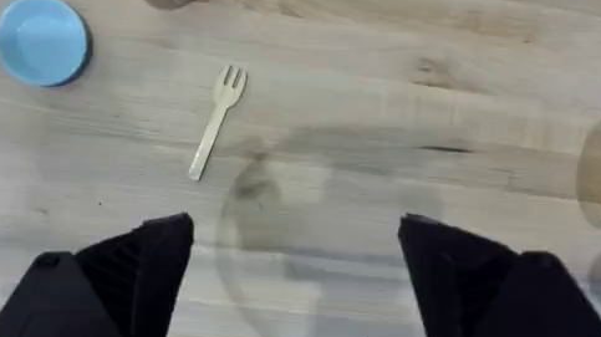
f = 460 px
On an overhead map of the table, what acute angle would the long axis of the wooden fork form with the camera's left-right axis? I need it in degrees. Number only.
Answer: 71
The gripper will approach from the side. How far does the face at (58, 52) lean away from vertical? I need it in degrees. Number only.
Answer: 84
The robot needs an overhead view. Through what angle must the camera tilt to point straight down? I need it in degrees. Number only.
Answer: 5
